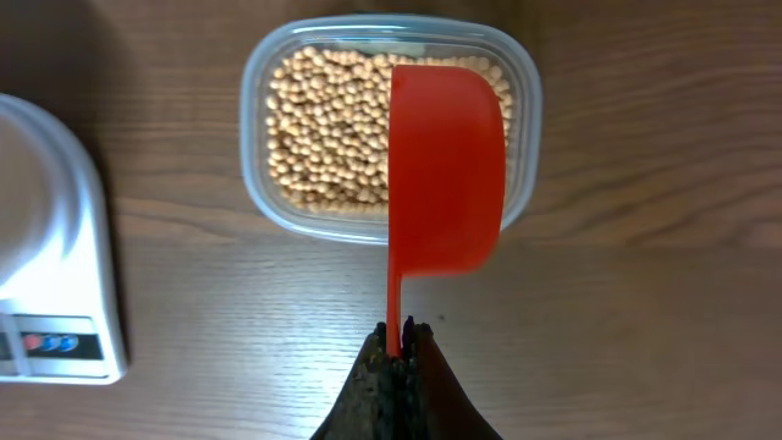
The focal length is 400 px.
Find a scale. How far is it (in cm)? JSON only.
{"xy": [61, 335], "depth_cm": 29.9}
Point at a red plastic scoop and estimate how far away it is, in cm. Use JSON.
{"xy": [446, 141], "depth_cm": 8.9}
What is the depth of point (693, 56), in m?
0.262
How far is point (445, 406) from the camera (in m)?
0.062
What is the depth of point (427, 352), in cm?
7.6
